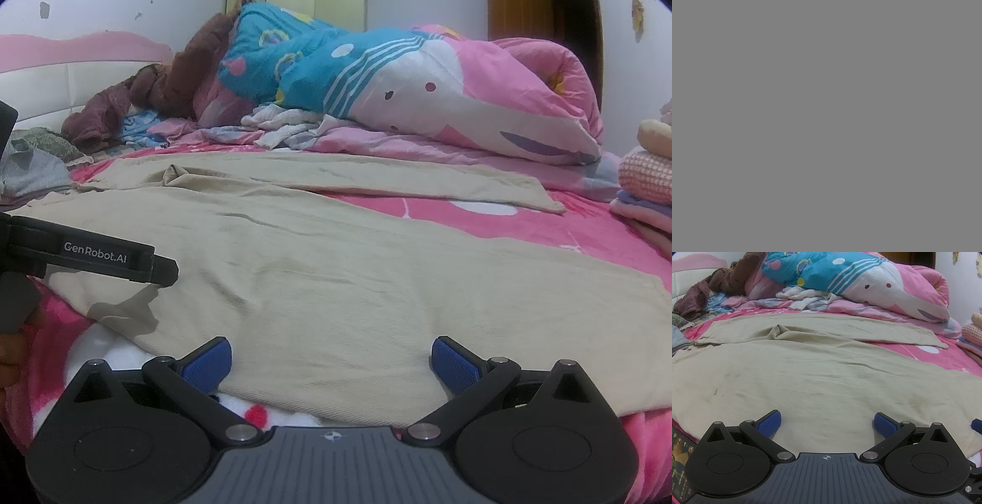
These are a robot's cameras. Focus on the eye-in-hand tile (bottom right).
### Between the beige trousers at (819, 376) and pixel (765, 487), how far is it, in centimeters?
Roughly 16.7 centimeters.

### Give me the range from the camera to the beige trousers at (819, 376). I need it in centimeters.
Estimated at 20.1 centimeters.

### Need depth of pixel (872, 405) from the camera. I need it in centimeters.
It's about 16.4 centimeters away.

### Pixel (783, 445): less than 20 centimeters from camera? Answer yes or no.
Yes

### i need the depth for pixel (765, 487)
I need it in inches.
Depth: 1.6 inches.

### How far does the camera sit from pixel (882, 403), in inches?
That's 6.6 inches.

